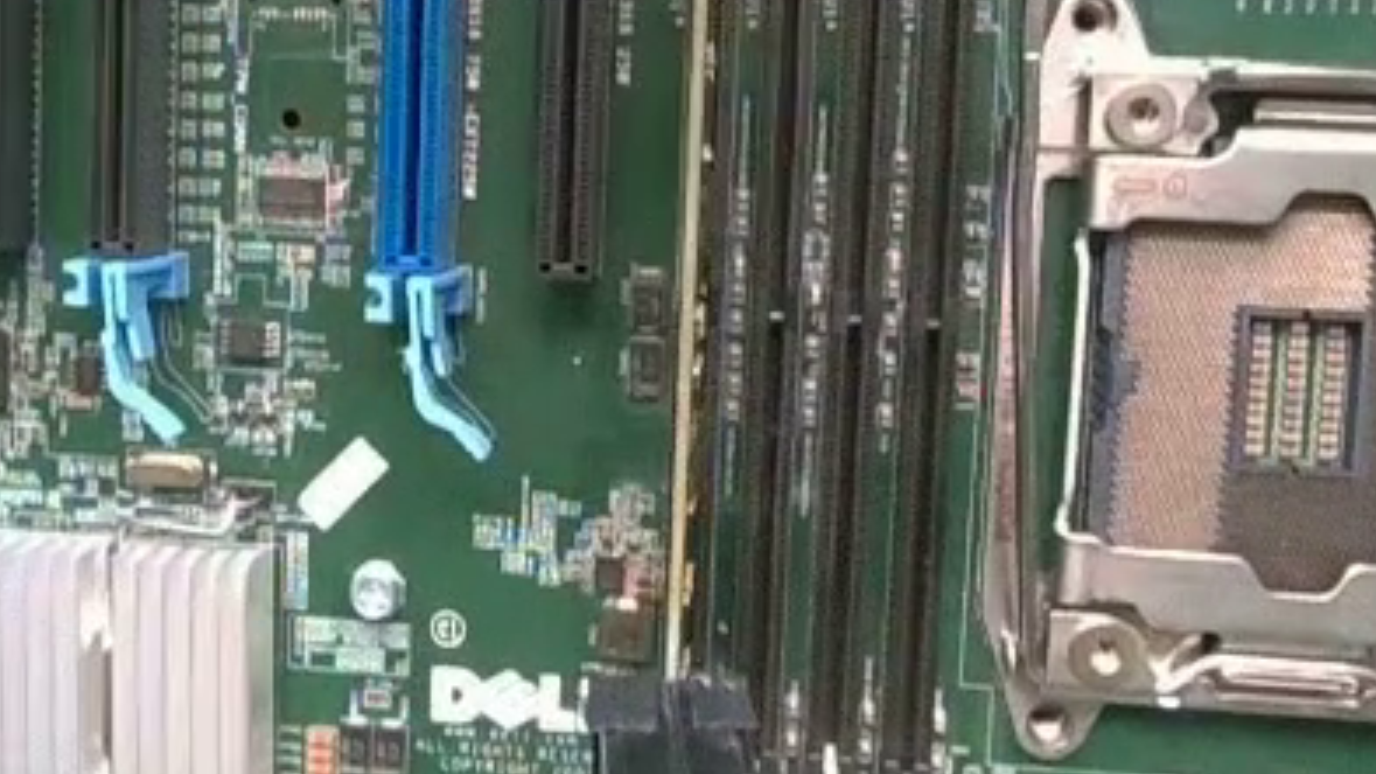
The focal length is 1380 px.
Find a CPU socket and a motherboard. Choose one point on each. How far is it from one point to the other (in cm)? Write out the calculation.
CPU socket: pixel (1307, 295), depth ~ 17.6 cm
Motherboard: pixel (786, 43), depth ~ 18.1 cm
Gap in the image plane ~ 7.4 cm
Depth gap = 18.1 - 17.6 = 0.5 cm
Distance = sqrt(gap in the image plane**2 + depth gap**2) = sqrt(7.4**2 + 0.5**2) = 7.4 cm
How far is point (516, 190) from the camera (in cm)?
18.9
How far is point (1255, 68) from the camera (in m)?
0.17
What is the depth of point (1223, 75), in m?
0.17
